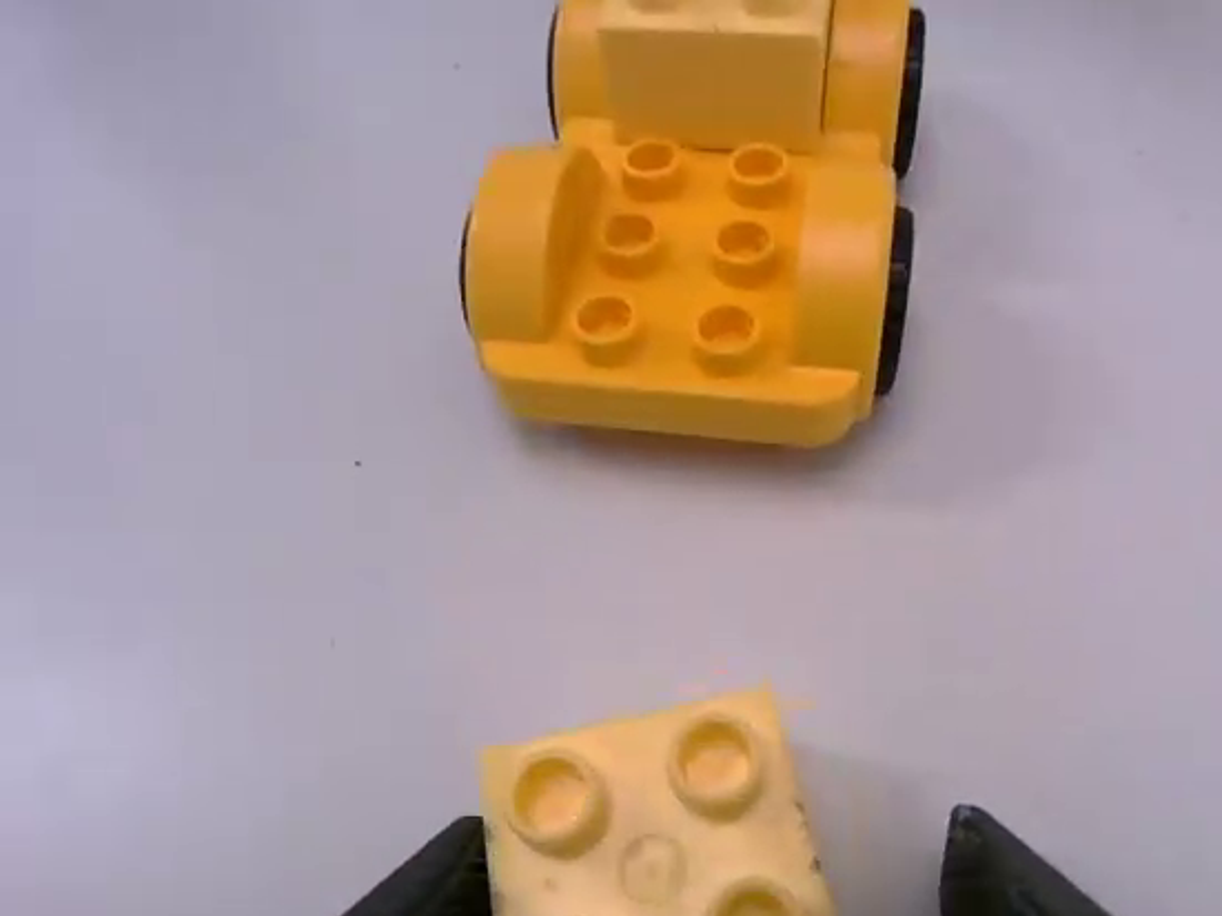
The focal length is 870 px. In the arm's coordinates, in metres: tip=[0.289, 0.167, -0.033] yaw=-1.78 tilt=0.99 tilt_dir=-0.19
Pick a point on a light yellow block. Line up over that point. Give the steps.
Light yellow block: pixel (701, 72)
Going straight down, the gripper lands at: (718, 861)
Offset right in the image ≈ 0.000 m
Offset up in the image ≈ 0.102 m
Image right, in the arm's axes = (cos(yaw), sin(yaw)) = (cos(-1.78), sin(-1.78)) = (-0.208, -0.978)
Image up, in the arm's axes = (-sin(yaw), cos(yaw)) = (0.978, -0.208)
Move = offset right * image right + offset up * image up = 0.000 * (-0.208, -0.978) + 0.102 * (0.978, -0.208) = (0.100, -0.021) m
Target = tip + move = (0.289, 0.167) + (0.100, -0.021) = (0.389, 0.146) m
Distance to move = sqrt(0.100^2 + (-0.021)^2) = 0.102 m
Lined up before moving (within 0.02 m)? 0.102 >= 0.02, so no
